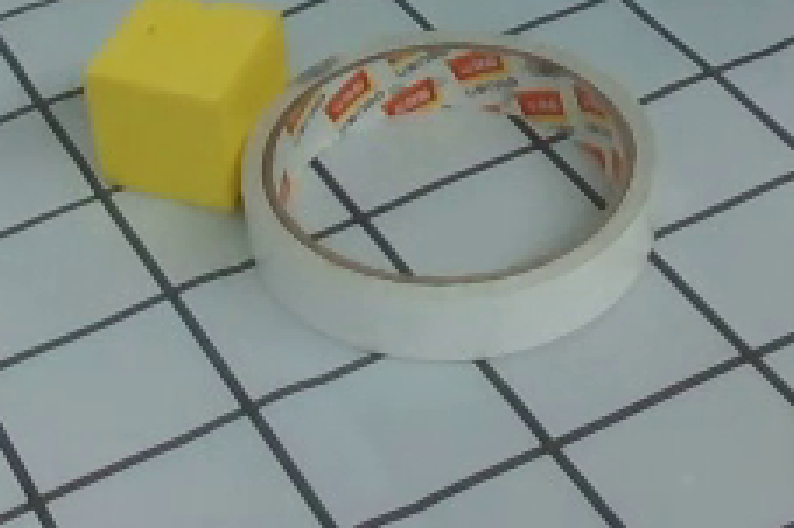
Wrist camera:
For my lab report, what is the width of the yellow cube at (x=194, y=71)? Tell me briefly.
Roughly 1.6 inches.

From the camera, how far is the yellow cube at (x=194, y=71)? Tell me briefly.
Depth: 18.9 inches.

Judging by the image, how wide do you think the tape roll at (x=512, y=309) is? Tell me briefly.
I'd put it at 3.5 inches.

